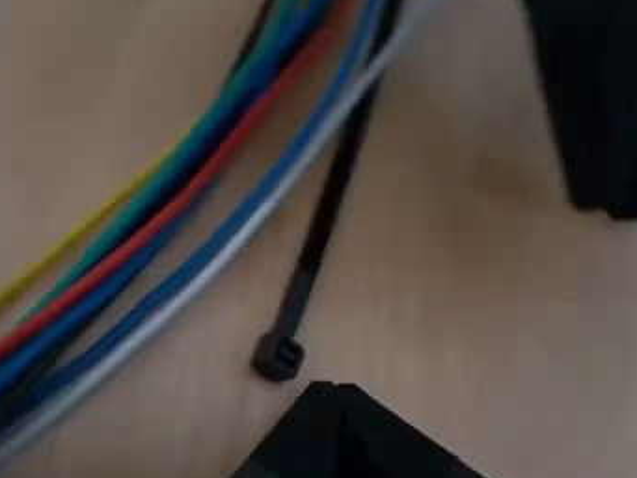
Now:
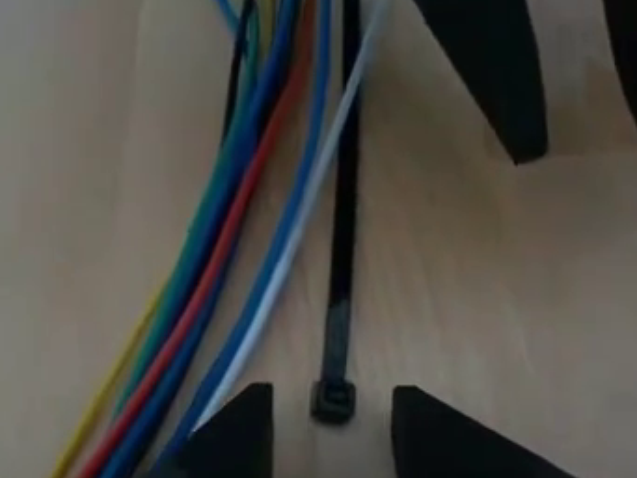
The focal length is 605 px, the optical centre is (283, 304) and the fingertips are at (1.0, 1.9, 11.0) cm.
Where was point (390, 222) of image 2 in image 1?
[375, 208]
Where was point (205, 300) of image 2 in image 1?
[181, 210]
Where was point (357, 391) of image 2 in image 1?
[304, 356]
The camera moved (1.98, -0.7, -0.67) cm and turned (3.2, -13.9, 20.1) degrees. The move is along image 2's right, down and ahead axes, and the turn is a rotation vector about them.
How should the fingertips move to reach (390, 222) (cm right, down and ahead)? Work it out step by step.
Match in image 1: (375, 208)
Lens distortion: small
With the camera's turn undone = (375, 208) rotated by (-3.2, 13.9, -20.1) degrees = (493, 183)
Disparity in x = 493 - 390 = 103 px
Pixels from centre = 493 - 283 = 210 px
Depth = (focal length * move right - pixels from centre * move ahead) / disparity = (605 * 1.98 - 210 * (-0.67)) / 103 = (1197.9 - (-140.7)) / 103 = 1338.6 / 103 = 13.0 cm
Right of the camera = (x - centre x) * depth / focal length = (390 - 283) * 13.0 / 605 = 2.3 cm
Down from the camera = (y - centre y) * depth / focal length = (222 - 304) * 13.0 / 605 = -1.8 cm
From the fingertips = (right, down, depth) - fingertips = (2.3, -1.8, 13.0) - (1.0, 1.9, 11.0) = (1.3, -3.7, 2.0) cm
Between the fingers? no
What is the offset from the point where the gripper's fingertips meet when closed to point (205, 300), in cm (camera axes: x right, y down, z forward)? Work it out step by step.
Match in image 1: (181, 210)
Lens distortion: small
With the camera's turn undone = (181, 210) rotated by (-3.2, 13.9, -20.1) degrees = (306, 260)
Disparity in x = 306 - 205 = 101 px
Pixels from centre = 306 - 283 = 23 px
Depth = (focal length * move right - pixels from centre * move ahead) / disparity = (605 * 1.98 - 23 * (-0.67)) / 101 = (1197.9 - (-15.41)) / 101 = 1213.31 / 101 = 12.0 cm
Right of the camera = (x - centre x) * depth / focal length = (205 - 283) * 12.0 / 605 = -1.5 cm
Down from the camera = (y - centre y) * depth / focal length = (300 - 304) * 12.0 / 605 = -0.1 cm
From the fingertips = (right, down, depth) - fingertips = (-1.5, -0.1, 12.0) - (1.0, 1.9, 11.0) = (-2.5, -2.0, 1.0) cm
Between the fingers? no
